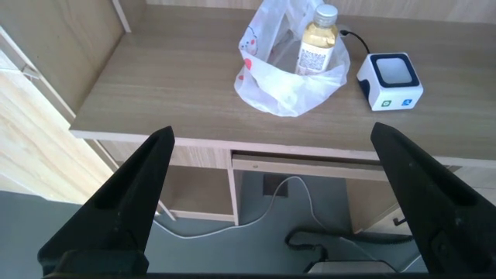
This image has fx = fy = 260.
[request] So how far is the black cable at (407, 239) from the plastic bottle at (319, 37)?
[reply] 100.9 centimetres.
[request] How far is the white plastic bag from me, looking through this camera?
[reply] 48.2 centimetres.
